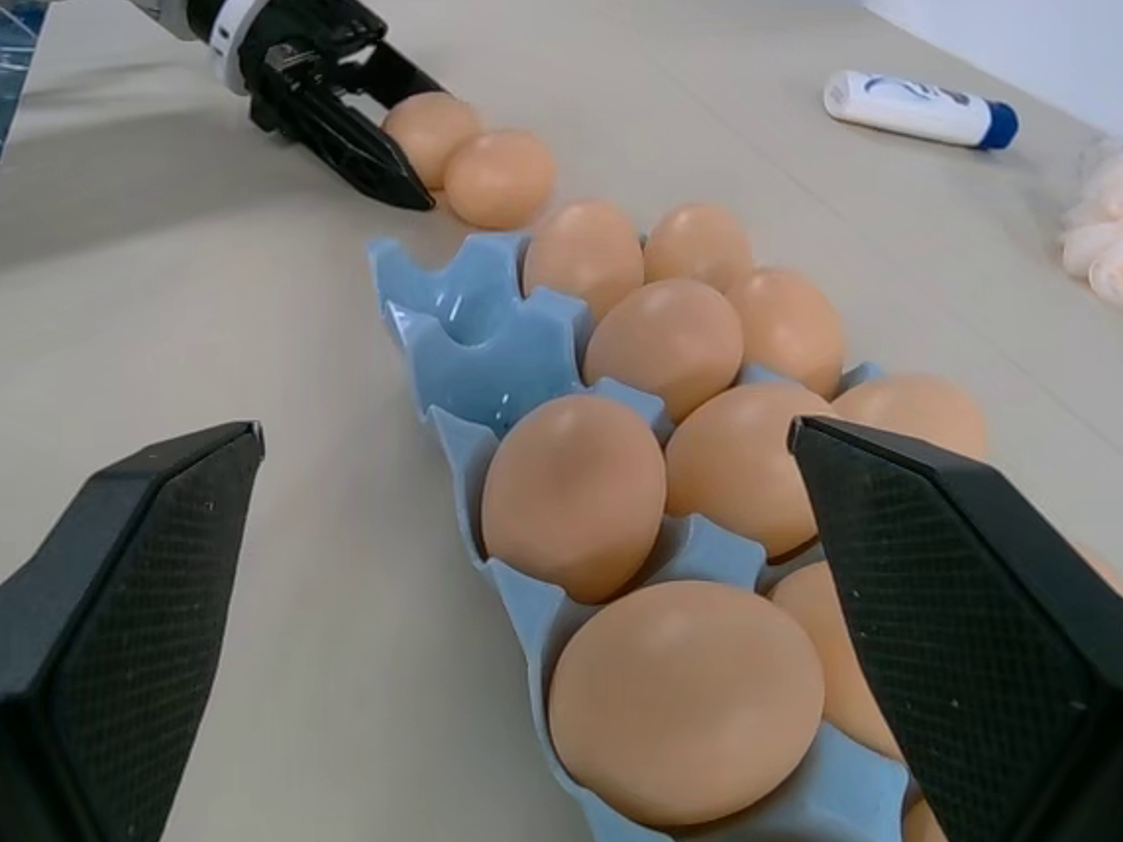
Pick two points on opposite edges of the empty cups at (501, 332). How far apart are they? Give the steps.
Actual size ~ 6.2 cm
Edges: (397, 340), (589, 327)
Size in pixels = sqrt((589 - 397)**2 + (340 - 327)**2) = 192 px
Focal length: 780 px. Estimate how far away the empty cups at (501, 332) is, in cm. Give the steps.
Depth = focal length * actual size / size in pixels = 780 * 6.2 / 192 = 25.2 cm
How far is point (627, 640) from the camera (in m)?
0.147
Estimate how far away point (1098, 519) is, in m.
0.265
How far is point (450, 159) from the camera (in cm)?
33.1
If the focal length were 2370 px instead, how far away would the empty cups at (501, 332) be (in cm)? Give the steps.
Depth = focal length * actual size / size in pixels = 2370 * 6.2 / 192 = 76.5 cm
